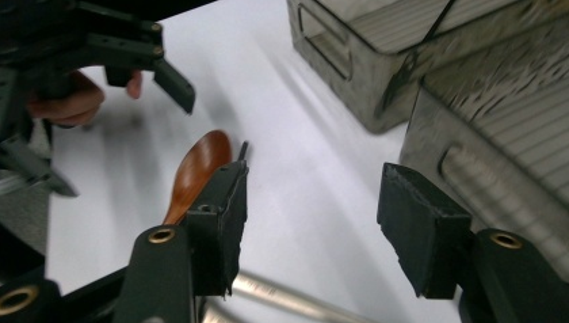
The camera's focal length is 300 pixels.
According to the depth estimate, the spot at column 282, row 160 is 23.5 centimetres from the camera.
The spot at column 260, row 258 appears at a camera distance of 19.2 centimetres.
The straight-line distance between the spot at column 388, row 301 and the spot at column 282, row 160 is 12.2 centimetres.
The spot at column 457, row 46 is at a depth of 19.0 centimetres.
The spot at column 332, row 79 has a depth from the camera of 25.5 centimetres.
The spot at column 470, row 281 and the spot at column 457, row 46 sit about 17.4 centimetres from each other.
